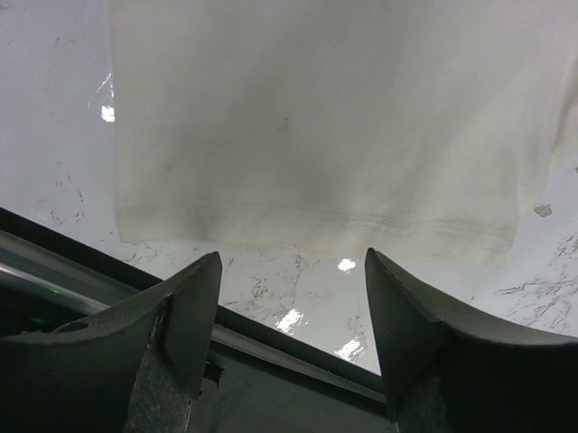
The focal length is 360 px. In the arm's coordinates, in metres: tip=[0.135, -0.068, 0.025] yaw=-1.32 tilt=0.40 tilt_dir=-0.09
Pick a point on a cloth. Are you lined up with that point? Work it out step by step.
Cloth: pixel (334, 128)
Spot straight below the gripper: (284, 237)
Error right in the picture ≈ 0.021 m
Error up in the picture ≈ 0.051 m
Picture right, in the arm's axes = (cos(yaw), sin(yaw)) = (cos(-1.32), sin(-1.32)) = (0.248, -0.969)
Picture up, in the arm's axes = (-sin(yaw), cos(yaw)) = (0.969, 0.248)
Move = error right * picture right + error up * picture up = 0.021 * (0.248, -0.969) + 0.051 * (0.969, 0.248) = (0.055, -0.008) m
Goal = tip + move = (0.135, -0.068) + (0.055, -0.008) = (0.190, -0.076) m
Distance to move = sqrt(0.055^2 + (-0.008)^2) = 0.056 m
Lined up (within 0.02 m)? 0.056 >= 0.02, so no
